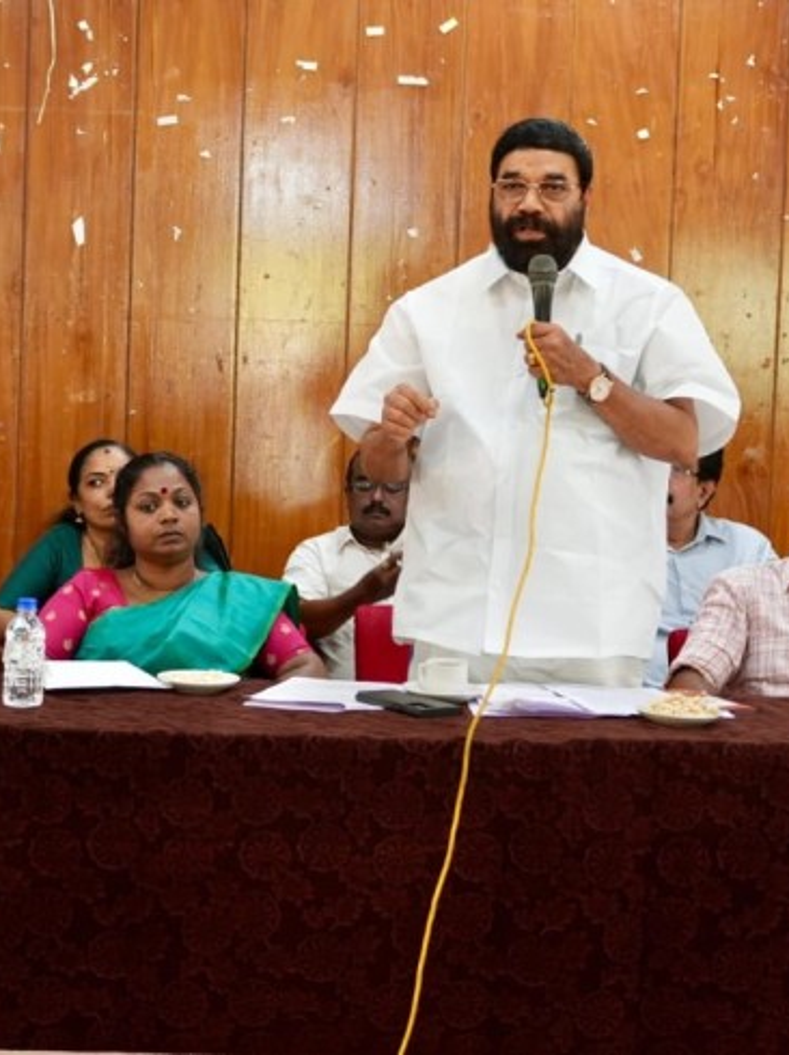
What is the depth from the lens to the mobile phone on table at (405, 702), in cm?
222.5
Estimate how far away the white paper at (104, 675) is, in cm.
243.2
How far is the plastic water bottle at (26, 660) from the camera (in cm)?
224.8
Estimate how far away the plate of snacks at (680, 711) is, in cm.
214.8
